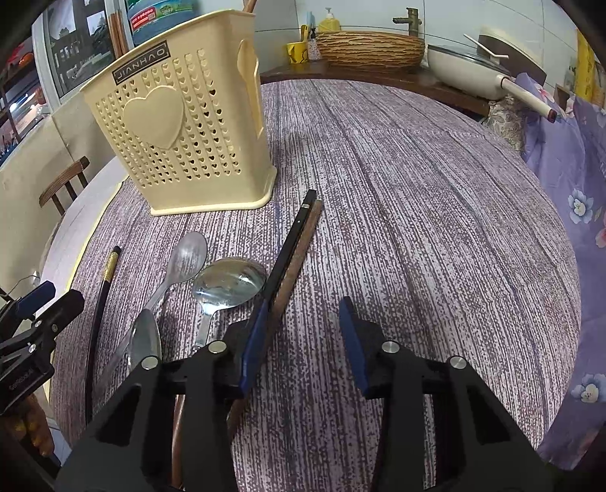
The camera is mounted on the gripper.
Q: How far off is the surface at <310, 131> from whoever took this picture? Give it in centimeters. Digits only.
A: 27.5
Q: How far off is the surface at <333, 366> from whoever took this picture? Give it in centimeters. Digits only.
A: 11.0
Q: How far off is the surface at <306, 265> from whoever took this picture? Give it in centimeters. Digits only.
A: 15.1
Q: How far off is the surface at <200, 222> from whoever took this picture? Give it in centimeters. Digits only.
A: 18.8
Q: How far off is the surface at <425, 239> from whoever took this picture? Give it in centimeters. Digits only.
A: 15.4
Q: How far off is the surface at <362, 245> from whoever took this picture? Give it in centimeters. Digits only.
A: 15.7
